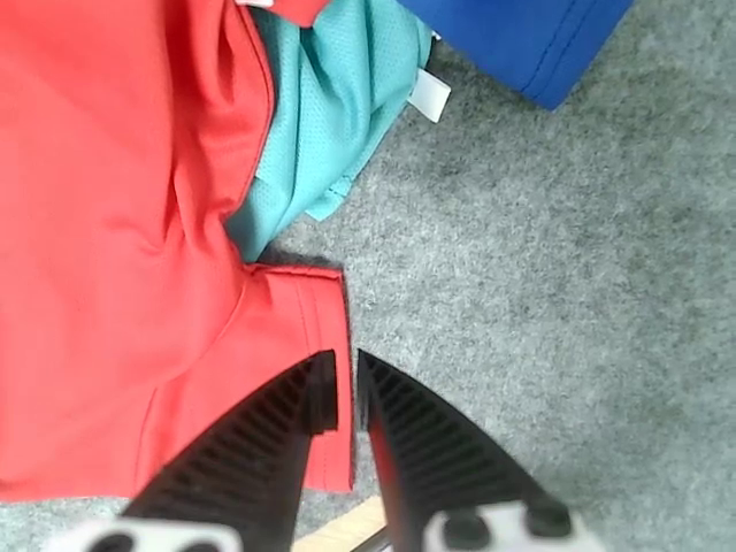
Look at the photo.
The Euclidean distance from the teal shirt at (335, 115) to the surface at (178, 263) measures 69 millimetres.
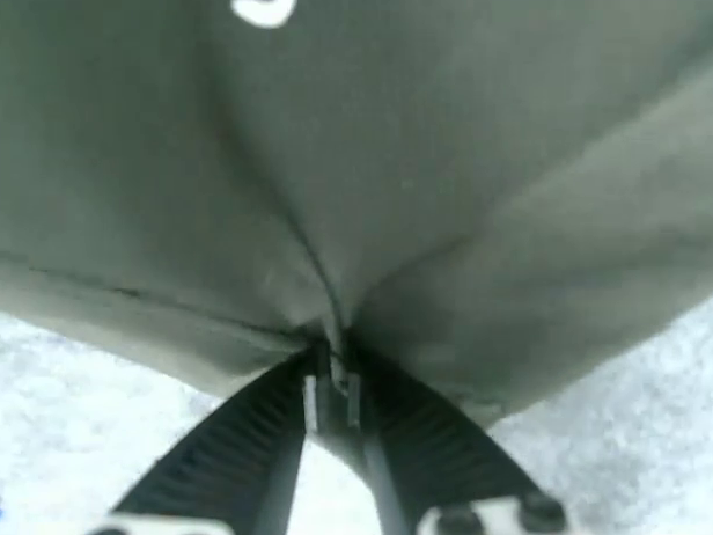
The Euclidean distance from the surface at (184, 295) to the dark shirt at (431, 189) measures 58 millimetres.
